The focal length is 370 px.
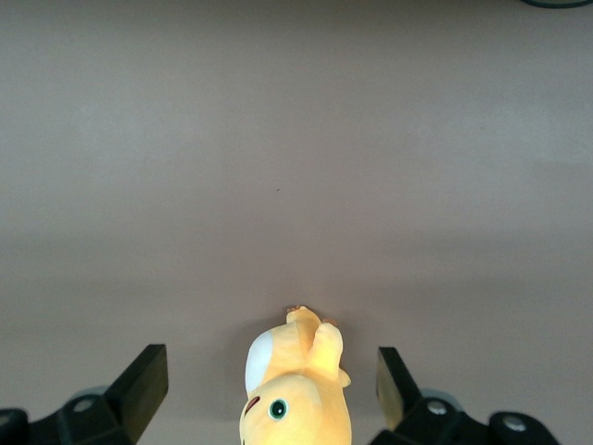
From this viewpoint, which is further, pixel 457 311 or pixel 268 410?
pixel 457 311

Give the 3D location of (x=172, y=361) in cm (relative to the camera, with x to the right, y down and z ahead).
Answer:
(-20.7, 22.6, 59.1)

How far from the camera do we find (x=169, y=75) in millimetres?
509

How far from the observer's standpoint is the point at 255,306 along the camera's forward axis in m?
0.55

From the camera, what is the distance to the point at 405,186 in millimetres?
521

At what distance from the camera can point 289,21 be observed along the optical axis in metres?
0.50

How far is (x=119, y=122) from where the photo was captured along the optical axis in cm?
52.0

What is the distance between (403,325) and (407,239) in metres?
0.13

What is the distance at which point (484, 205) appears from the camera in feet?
1.72

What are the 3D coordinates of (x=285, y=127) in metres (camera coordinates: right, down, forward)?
(-0.023, -0.129, 0.514)

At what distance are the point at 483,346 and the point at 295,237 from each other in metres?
0.32

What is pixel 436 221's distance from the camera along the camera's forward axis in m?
0.53

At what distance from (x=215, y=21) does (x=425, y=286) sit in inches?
18.64

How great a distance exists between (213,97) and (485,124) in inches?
14.91

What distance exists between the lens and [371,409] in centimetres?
58.9

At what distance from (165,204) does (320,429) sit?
35.9 cm

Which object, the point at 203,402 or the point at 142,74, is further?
the point at 203,402

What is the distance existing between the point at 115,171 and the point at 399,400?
20.78 inches

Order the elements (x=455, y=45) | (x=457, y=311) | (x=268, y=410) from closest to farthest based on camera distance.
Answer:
(x=268, y=410), (x=455, y=45), (x=457, y=311)

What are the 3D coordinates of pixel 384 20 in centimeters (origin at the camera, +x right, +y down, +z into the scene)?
(11.1, -26.8, 49.7)

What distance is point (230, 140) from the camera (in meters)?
0.52

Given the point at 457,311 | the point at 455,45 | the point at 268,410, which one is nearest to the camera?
the point at 268,410

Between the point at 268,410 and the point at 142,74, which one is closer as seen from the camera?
the point at 268,410
